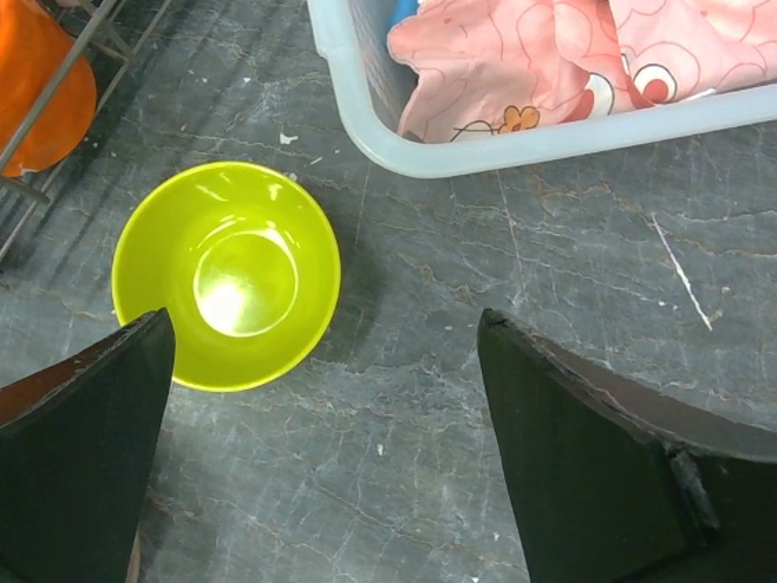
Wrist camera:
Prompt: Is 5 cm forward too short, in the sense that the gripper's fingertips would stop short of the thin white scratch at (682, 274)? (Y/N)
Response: Y.

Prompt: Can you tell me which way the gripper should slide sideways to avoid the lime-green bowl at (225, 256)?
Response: Right.

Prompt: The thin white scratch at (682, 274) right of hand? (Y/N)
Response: Y.

